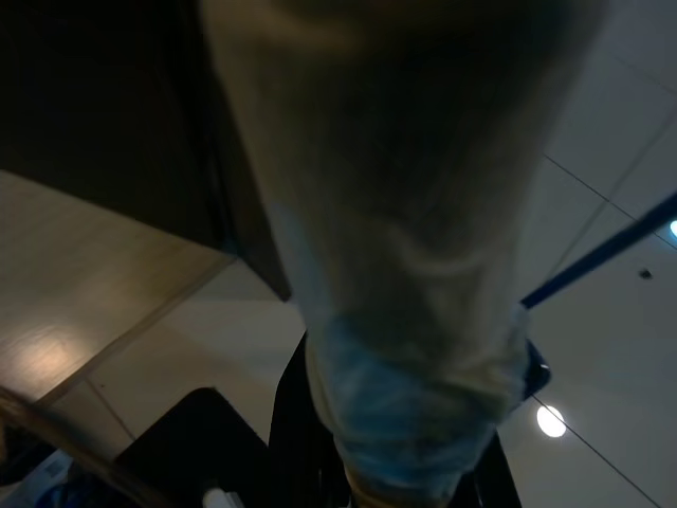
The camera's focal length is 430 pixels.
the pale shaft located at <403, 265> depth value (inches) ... 2.2
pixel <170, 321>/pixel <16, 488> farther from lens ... pixel <170, 321>
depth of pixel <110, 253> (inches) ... 33.0
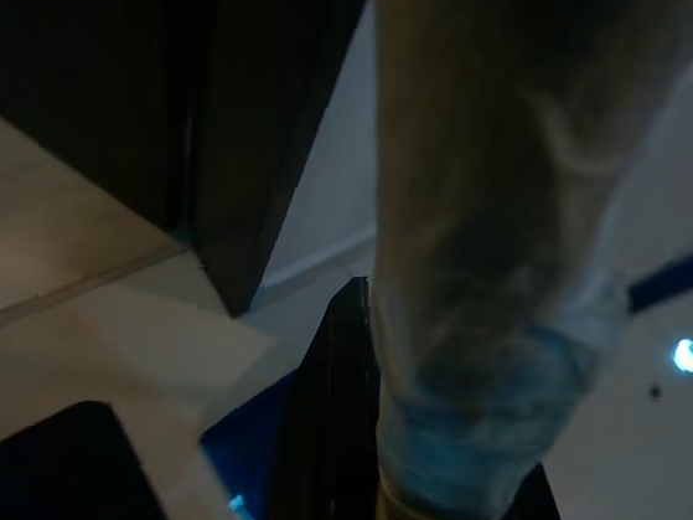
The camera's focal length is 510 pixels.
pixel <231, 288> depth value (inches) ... 30.5
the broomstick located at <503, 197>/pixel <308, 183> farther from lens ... pixel <308, 183>
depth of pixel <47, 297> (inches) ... 30.6
